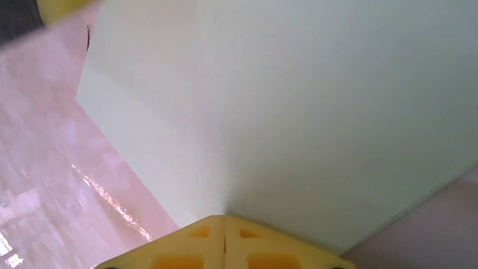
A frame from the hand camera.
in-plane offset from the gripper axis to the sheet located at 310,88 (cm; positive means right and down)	(1.6, -4.7)
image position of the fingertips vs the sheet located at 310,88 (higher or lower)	lower
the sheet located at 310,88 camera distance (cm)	6.7
